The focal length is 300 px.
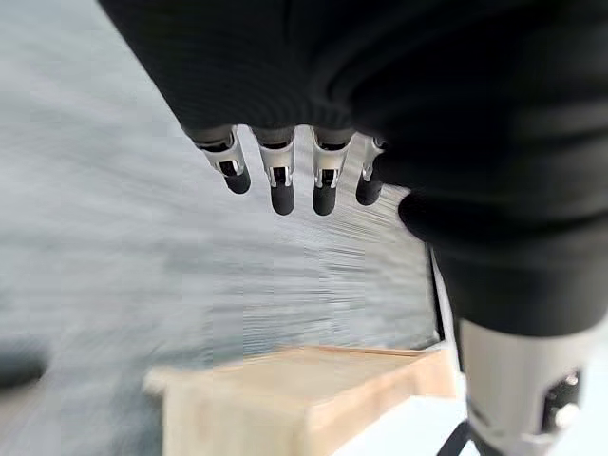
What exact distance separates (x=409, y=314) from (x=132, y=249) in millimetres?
1235

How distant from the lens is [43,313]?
1.372 feet

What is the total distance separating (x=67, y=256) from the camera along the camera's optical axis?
17.58 inches

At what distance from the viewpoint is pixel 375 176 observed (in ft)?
0.238

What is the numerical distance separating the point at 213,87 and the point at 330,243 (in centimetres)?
89.3

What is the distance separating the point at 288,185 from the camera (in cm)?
17.4

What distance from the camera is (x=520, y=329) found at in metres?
0.062

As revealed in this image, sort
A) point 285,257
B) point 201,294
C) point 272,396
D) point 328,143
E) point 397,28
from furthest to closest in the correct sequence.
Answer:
point 285,257 > point 201,294 > point 272,396 > point 328,143 > point 397,28

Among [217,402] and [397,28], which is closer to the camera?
[397,28]

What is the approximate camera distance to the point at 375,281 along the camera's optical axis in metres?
1.174

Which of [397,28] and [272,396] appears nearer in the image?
[397,28]

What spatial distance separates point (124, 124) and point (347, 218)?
0.709 metres

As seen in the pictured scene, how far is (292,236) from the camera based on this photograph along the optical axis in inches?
32.45

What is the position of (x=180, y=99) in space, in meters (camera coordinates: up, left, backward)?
(0.037, 0.032, -0.073)

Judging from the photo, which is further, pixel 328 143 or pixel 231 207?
pixel 231 207

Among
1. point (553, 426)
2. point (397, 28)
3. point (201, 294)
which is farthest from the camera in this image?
point (201, 294)

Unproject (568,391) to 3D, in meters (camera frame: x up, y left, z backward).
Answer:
(-0.032, -0.057, -0.065)

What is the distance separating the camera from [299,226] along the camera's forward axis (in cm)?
85.2

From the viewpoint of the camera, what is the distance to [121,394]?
48.2 centimetres

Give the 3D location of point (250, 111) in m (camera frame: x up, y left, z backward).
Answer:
(0.034, 0.015, -0.074)

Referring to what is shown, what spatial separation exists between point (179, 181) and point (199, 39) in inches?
23.34

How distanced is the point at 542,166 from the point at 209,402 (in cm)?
44.4

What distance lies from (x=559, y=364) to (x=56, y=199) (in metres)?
0.584
